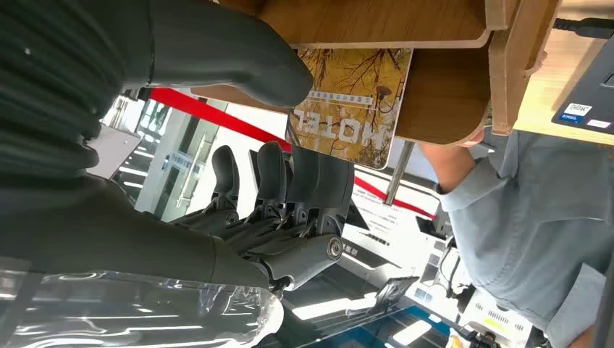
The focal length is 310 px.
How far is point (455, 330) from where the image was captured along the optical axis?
1742 mm

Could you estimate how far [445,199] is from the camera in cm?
50.3

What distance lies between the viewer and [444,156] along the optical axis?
49.7 cm
